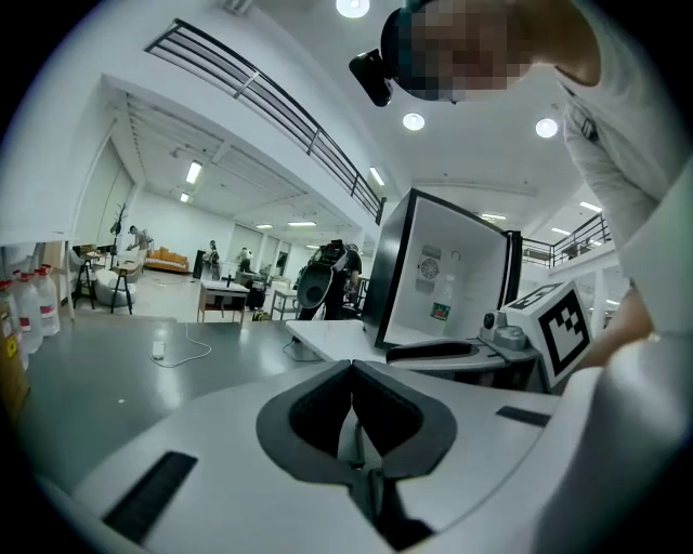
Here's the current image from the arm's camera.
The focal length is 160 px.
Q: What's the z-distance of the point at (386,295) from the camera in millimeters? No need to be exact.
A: 431 mm
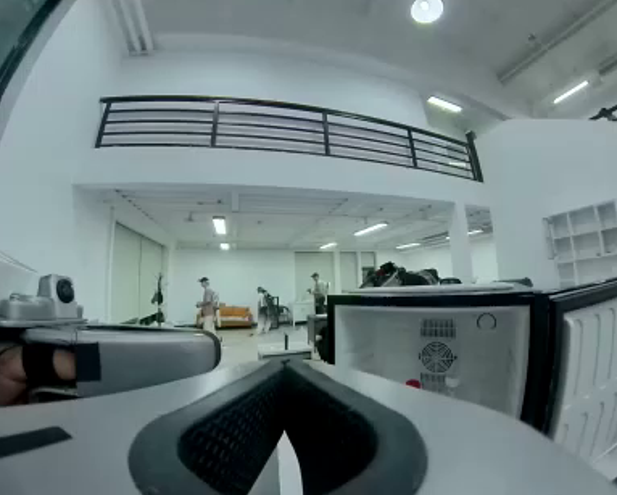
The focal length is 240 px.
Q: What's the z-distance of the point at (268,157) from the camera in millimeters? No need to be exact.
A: 2755 mm
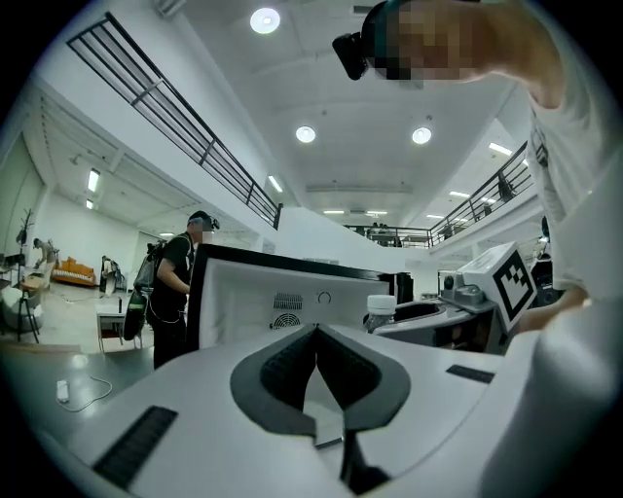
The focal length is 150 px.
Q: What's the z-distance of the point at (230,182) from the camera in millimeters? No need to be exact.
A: 2694 mm
